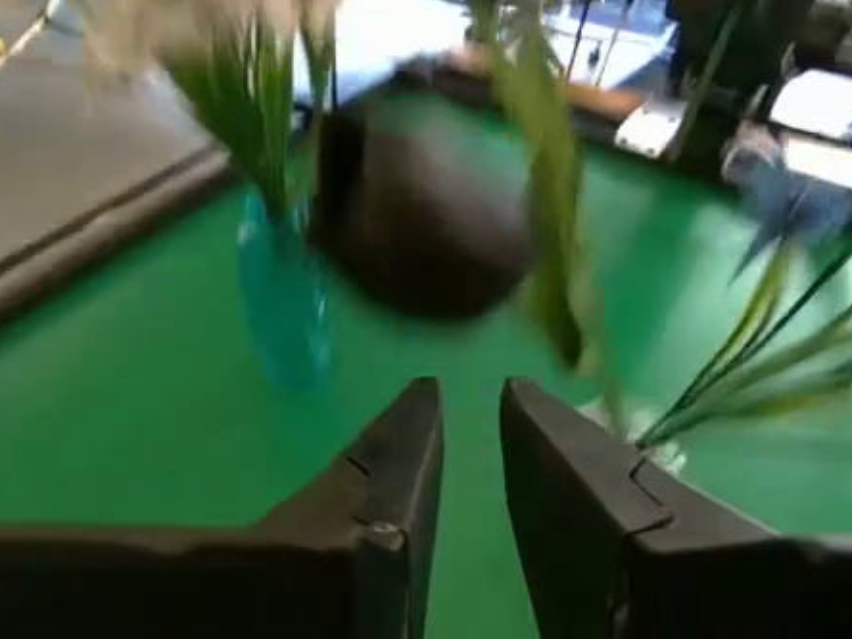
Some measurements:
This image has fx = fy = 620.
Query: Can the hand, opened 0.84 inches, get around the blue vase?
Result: No.
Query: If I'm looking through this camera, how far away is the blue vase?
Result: I'd say 14.5 inches.
